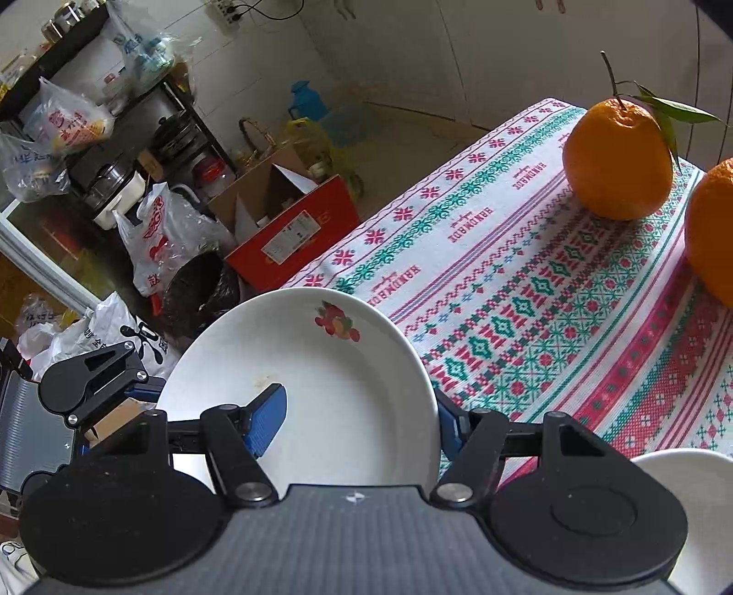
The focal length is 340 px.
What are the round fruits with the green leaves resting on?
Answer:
They are resting on the patterned tablecloth.
Hey, which is nearer the camera, the plate located at column 330, row 380 or the red box located at column 293, row 229?
Answer:
The plate.
What's the depth to the spot at pixel column 597, row 334? Round it.
Answer:
15cm.
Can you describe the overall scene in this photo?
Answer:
A black gripper is holding a white dish above a table covered with a patterned cloth, with round citrus fruits resting on it. In the background, the floor and a dark rack hold plastic bags, an open box and various household items against pale tiles and cupboards.
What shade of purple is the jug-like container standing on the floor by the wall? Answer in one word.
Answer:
Blue
